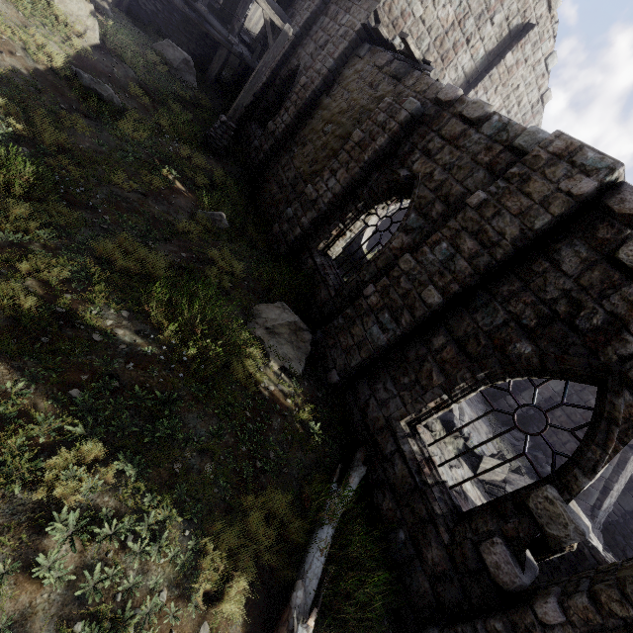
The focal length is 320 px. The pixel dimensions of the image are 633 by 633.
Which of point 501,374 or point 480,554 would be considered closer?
point 480,554

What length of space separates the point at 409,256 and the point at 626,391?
382 centimetres

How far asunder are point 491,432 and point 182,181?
51.9 ft

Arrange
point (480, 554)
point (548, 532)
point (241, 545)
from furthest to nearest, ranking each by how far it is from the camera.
1. point (480, 554)
2. point (548, 532)
3. point (241, 545)

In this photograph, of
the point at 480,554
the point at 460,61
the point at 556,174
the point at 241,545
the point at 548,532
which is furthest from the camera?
the point at 460,61

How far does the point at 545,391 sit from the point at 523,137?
1423cm

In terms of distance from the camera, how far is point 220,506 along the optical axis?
3781mm

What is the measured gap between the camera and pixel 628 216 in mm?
4449

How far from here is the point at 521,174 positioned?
5.39 meters

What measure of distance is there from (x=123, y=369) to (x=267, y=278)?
4.36 meters

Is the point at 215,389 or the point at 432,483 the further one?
the point at 432,483

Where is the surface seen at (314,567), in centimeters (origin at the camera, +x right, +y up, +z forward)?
(-3, -314, 396)

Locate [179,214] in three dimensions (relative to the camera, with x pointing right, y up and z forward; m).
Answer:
(-3.69, 2.75, 8.52)

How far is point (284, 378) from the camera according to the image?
619cm

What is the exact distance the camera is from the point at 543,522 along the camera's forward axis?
4.15 metres

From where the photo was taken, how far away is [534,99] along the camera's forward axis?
14.5 metres

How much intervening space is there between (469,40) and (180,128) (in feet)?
36.6

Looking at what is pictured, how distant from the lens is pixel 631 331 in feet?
13.6

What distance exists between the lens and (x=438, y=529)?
498cm

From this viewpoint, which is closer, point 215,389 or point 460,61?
point 215,389

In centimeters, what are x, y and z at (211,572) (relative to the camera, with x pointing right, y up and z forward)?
(-107, -261, 323)

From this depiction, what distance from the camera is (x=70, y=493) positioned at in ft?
9.37

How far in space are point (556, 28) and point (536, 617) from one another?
1859 cm
